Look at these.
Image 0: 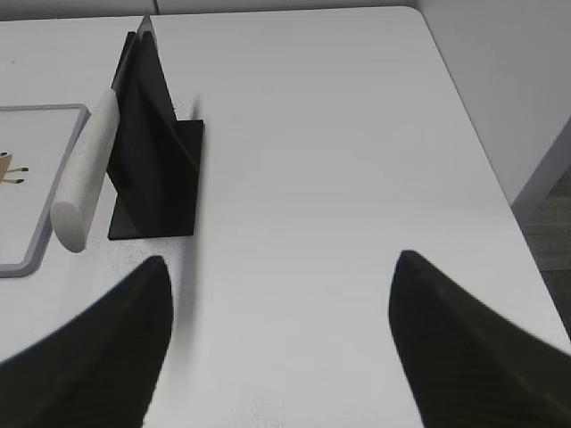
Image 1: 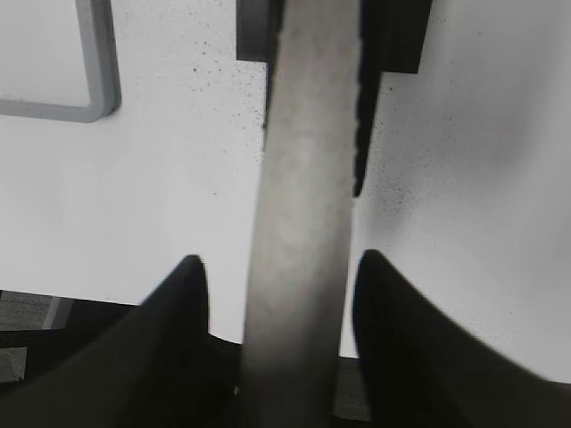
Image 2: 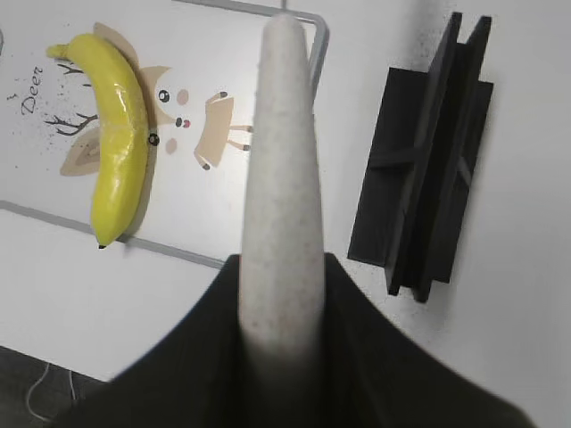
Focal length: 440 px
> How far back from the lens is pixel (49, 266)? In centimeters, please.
40.4 cm or so.
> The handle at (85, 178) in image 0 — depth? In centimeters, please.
Its depth is about 26.0 cm.
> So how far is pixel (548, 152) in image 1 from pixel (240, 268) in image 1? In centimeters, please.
Approximately 16.8 cm.
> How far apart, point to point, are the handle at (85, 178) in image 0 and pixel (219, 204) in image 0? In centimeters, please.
Roughly 17.6 cm in a straight line.
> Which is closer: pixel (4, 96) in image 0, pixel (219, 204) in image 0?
Pixel (219, 204) in image 0 is closer.
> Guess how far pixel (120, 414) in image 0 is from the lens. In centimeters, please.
It's roughly 8.6 cm from the lens.
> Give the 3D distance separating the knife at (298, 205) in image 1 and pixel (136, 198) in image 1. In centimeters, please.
The distance is about 19.0 cm.
